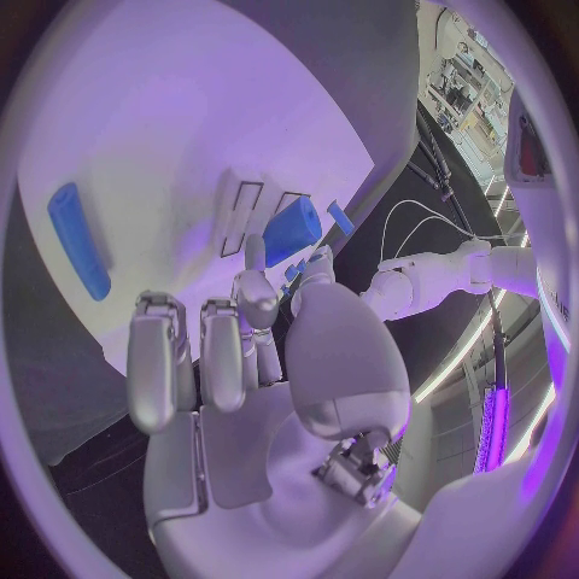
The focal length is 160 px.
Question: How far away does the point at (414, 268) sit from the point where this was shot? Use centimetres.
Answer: 29.0 centimetres

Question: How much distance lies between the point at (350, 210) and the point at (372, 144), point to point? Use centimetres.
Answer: 16.4 centimetres

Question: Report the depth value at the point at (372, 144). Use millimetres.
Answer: 176 millimetres

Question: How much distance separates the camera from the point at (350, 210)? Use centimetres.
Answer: 33.6 centimetres

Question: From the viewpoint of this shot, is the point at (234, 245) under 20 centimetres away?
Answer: yes

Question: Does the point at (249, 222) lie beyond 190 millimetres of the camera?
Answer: no

